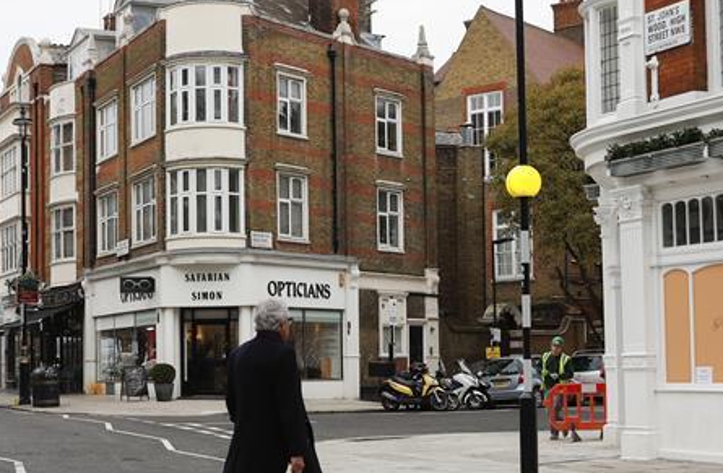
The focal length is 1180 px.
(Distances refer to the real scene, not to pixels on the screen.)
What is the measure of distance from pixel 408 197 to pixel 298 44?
706 cm

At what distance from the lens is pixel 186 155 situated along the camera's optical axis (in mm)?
36421

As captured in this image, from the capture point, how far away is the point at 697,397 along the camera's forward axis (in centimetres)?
1586

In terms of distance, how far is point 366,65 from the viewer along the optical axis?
41.0 meters

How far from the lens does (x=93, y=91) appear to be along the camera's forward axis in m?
42.7

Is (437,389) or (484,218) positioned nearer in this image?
(437,389)

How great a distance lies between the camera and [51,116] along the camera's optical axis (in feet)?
148

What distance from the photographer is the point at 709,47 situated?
1618 cm

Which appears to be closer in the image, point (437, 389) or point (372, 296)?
point (437, 389)

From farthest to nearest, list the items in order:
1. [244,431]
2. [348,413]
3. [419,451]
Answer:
1. [348,413]
2. [419,451]
3. [244,431]

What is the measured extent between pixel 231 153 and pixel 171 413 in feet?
33.6

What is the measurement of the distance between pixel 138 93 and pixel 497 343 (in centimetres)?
1661

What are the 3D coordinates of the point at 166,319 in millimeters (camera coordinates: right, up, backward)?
(-6060, -2570, -36299)

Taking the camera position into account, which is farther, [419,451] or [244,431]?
[419,451]

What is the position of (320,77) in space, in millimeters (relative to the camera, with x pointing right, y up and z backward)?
(-1358, 5238, -39329)

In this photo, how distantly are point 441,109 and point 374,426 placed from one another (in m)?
30.0

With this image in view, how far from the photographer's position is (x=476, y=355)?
48.3 meters

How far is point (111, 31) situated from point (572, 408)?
2922cm

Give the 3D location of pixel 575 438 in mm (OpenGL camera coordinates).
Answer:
(3600, -3388, -19795)

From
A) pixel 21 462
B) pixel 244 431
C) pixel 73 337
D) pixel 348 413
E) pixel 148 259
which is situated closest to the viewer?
pixel 244 431

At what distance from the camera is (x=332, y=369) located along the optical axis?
3779 cm

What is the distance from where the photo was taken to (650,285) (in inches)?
652

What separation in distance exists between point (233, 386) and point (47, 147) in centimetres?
4122
